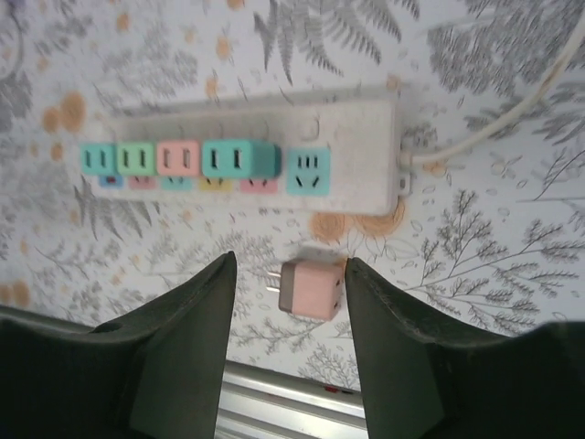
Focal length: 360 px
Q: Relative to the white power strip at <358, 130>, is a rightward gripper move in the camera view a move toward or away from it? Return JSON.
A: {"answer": "toward"}
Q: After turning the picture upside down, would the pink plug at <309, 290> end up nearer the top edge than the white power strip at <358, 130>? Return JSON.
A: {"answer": "yes"}
